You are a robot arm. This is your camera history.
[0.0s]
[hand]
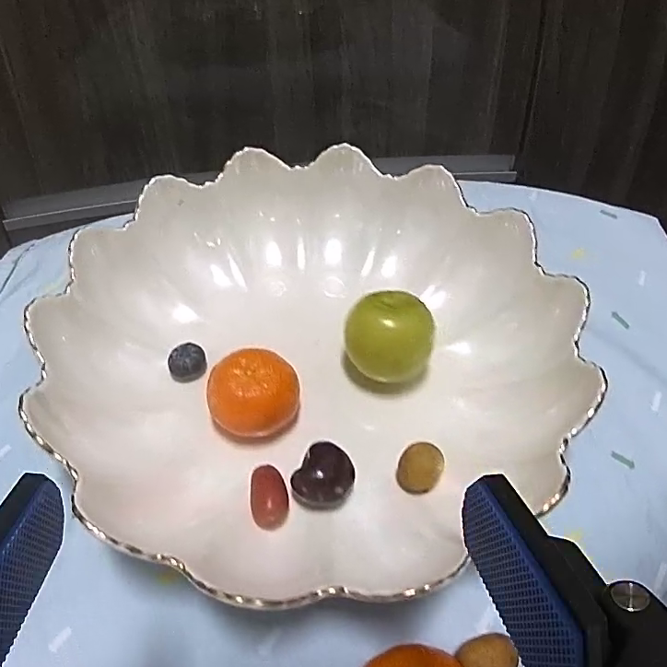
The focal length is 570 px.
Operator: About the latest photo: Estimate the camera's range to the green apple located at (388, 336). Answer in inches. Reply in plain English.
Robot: The camera depth at the green apple located at (388, 336) is 11.0 inches.
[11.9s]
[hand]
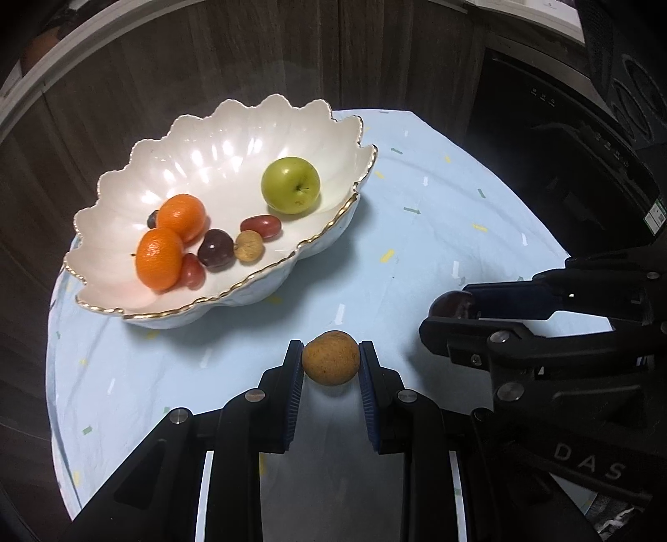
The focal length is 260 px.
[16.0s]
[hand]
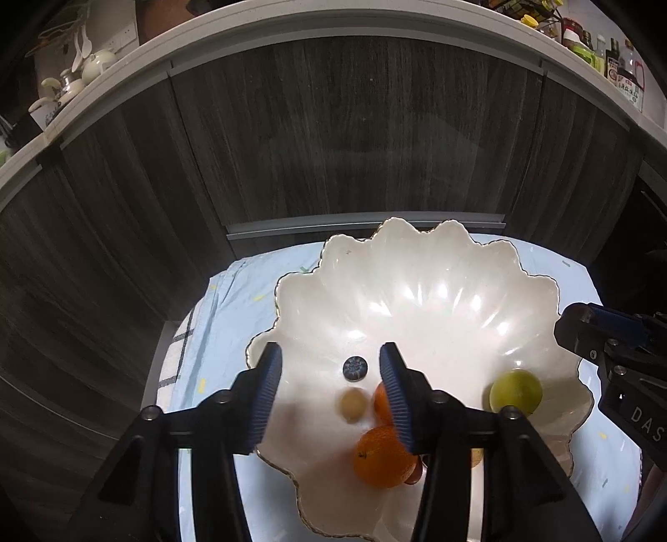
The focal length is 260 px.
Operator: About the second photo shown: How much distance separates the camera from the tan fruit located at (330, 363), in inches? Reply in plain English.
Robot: The distance from the camera to the tan fruit located at (330, 363) comes out to 4.0 inches.
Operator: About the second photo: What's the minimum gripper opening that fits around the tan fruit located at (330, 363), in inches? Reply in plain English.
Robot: The physical width of the tan fruit located at (330, 363) comes out to 1.0 inches.
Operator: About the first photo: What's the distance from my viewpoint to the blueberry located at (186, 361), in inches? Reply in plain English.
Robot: From where the picture was taken, the blueberry located at (186, 361) is about 12.1 inches away.
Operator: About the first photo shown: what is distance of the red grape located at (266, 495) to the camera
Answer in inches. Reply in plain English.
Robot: The red grape located at (266, 495) appears at a camera distance of 9.8 inches.
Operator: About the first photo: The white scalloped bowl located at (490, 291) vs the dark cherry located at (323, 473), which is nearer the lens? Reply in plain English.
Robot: The nearer to the camera, of the white scalloped bowl located at (490, 291) and the dark cherry located at (323, 473), is the dark cherry.
